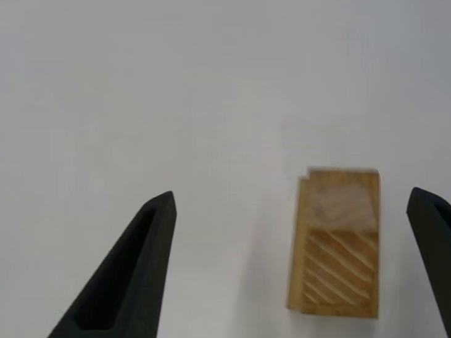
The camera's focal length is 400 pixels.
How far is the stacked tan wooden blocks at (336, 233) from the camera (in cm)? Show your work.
Real size: about 6.0 cm
Edges: (332, 315), (340, 169)
Size in the image = sqrt((340 - 332)^2 + (315 - 169)^2) = 146 px
Depth = focal length * real size / size in the image = 400 * 6.0 / 146 = 16.4 cm
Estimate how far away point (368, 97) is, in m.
0.214
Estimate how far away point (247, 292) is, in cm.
19.7
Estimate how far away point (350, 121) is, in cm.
21.2
